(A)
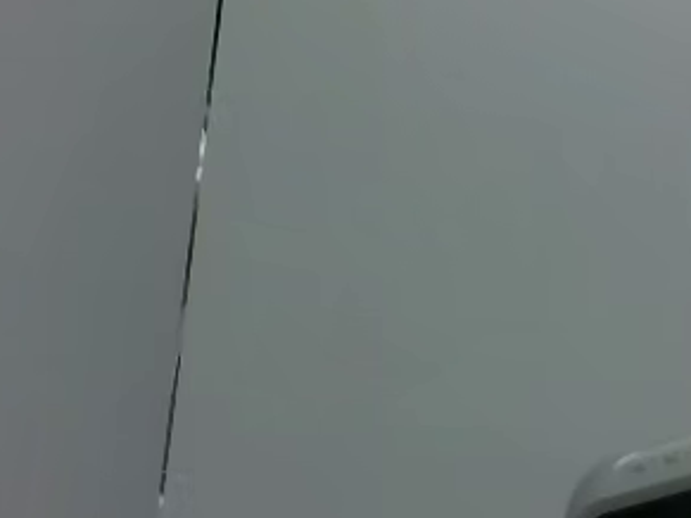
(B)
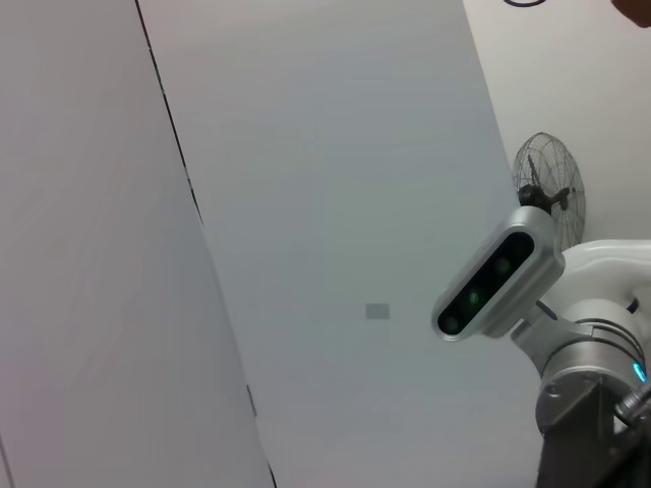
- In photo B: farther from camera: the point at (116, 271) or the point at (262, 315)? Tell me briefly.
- the point at (262, 315)
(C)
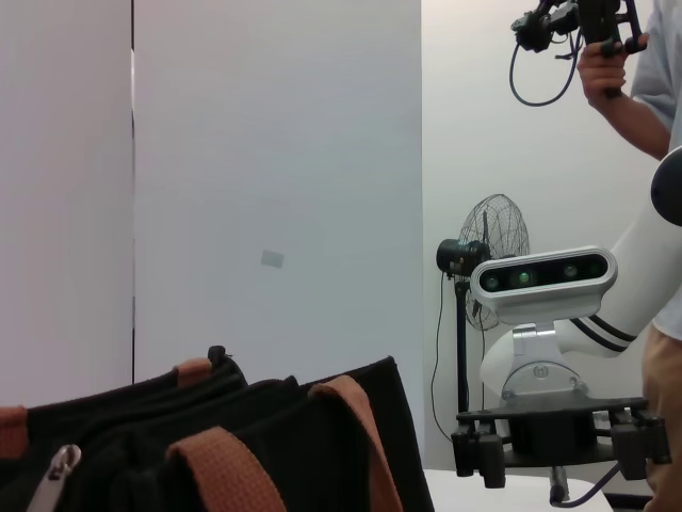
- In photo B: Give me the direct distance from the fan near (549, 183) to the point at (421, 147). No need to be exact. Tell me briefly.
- 1.83 metres
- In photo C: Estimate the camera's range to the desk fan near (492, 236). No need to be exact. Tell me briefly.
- Close to 2.59 metres.
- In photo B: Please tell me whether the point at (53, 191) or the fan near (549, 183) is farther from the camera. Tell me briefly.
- The fan near (549, 183) lies farther out.
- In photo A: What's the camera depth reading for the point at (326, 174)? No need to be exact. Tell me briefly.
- The point at (326, 174) sits about 0.91 metres away.
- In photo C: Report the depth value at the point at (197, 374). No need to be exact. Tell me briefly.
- The camera is 0.33 metres from the point at (197, 374).
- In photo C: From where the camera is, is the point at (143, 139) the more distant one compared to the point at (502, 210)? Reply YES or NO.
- NO
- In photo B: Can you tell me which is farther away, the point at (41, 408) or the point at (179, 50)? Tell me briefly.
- The point at (179, 50) sits farther back.
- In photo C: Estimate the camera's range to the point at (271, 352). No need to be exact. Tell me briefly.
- 0.88 metres, roughly.
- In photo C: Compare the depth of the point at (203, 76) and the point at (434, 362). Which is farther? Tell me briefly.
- The farther one is the point at (434, 362).
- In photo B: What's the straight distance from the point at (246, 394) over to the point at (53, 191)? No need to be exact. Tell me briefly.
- Roughly 0.39 metres in a straight line.
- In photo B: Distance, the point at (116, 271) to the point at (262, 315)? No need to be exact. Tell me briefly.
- It comes to 0.25 metres.
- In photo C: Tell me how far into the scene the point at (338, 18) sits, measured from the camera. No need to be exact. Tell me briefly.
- It's roughly 0.87 metres from the lens.
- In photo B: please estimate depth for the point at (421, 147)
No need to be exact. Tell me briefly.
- Approximately 0.76 metres.
